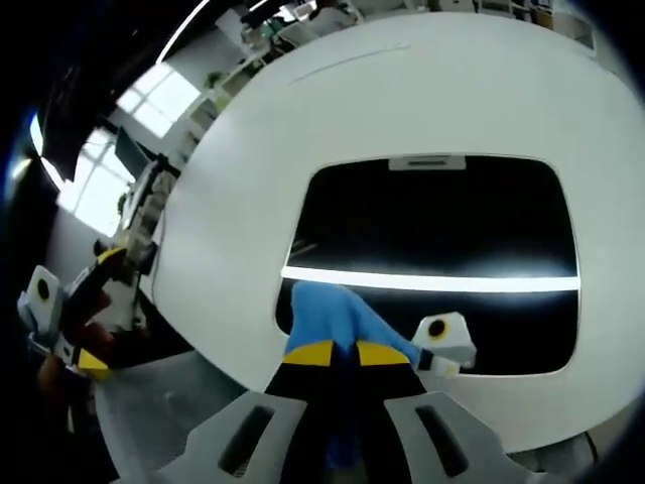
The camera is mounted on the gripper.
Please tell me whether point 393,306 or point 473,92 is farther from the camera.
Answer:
Point 473,92 is further.
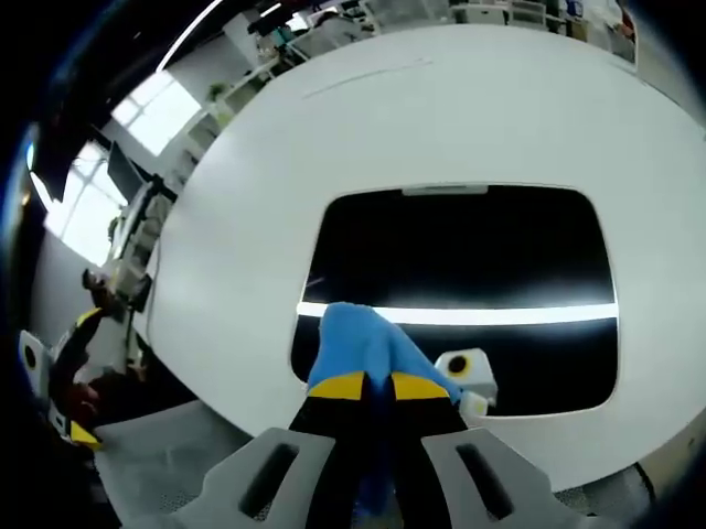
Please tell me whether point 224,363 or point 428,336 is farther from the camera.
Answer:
Point 224,363 is further.
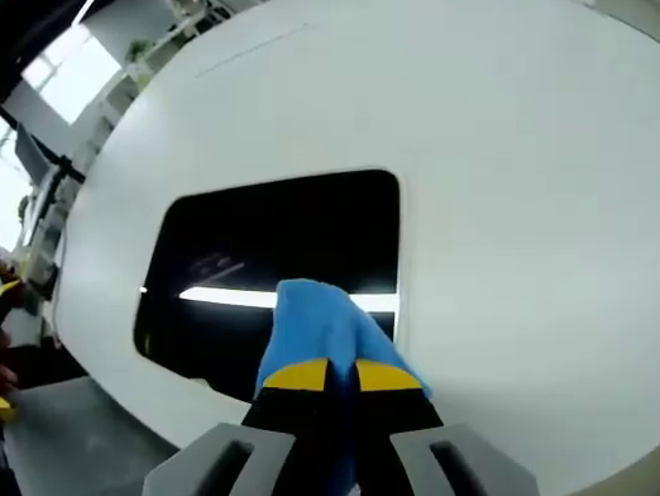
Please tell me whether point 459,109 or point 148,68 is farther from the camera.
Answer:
Point 148,68 is further.
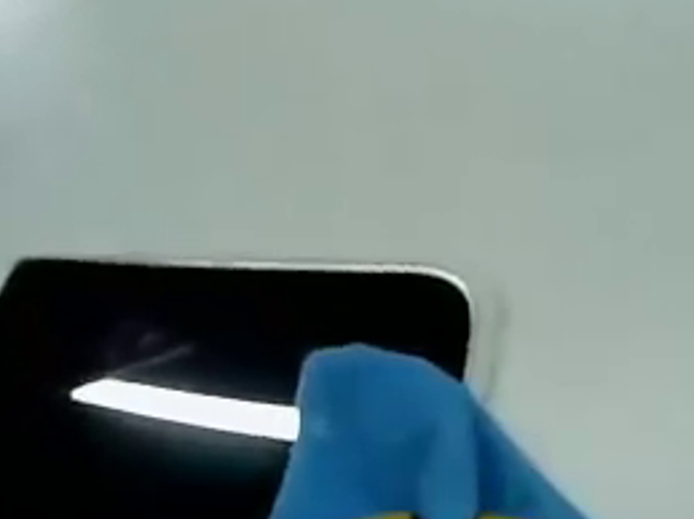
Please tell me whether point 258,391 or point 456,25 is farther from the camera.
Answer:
Point 456,25 is further.
